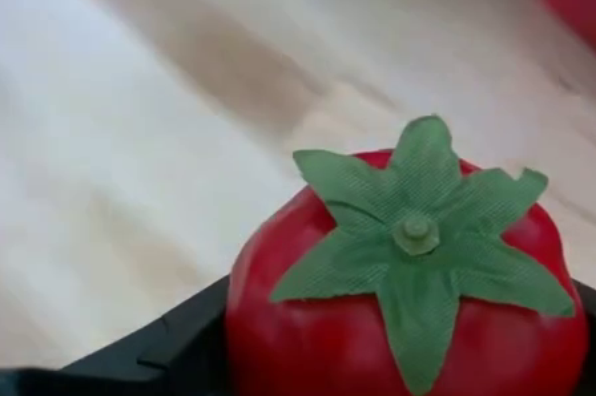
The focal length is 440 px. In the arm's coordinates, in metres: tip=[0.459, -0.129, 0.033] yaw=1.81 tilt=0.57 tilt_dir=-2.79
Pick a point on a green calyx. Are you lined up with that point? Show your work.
Green calyx: at (415, 250)
Going straight down, the gripper lands at: (393, 281)
Error right in the image ≈ 0.003 m
Error up in the image ≈ 0.002 m
Image right, in the arm's axes = (cos(yaw), sin(yaw)) = (cos(1.81), sin(1.81)) = (-0.237, 0.972)
Image up, in the arm's axes = (-sin(yaw), cos(yaw)) = (-0.972, -0.237)
Move = error right × image right + error up × image up = 0.003 × (-0.237, 0.972) + 0.002 × (-0.972, -0.237) = (-0.003, 0.002) m
New position = tip + move = (0.459, -0.129) + (-0.003, 0.002) = (0.456, -0.127) m
Distance to move = √((-0.003)² + 0.002²) = 0.004 m
Lined up (within 0.02 m)? 0.004 < 0.02, so yes
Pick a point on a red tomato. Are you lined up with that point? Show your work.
Red tomato: at (321, 390)
Going straight down, the gripper lands at: (393, 281)
Error right in the image ≈ -0.013 m
Error up in the image ≈ -0.018 m
Image right, in the arm's axes = (cos(yaw), sin(yaw)) = (cos(1.81), sin(1.81)) = (-0.237, 0.972)
Image up, in the arm's axes = (-sin(yaw), cos(yaw)) = (-0.972, -0.237)
Move = error right × image right + error up × image up = -0.013 × (-0.237, 0.972) + (-0.018) × (-0.972, -0.237) = (0.021, -0.008) m
New position = tip + move = (0.459, -0.129) + (0.021, -0.008) = (0.480, -0.137) m
Distance to move = √(0.021² + (-0.008)²) = 0.022 m
Lined up (within 0.02 m)? 0.022 ≥ 0.02, so no
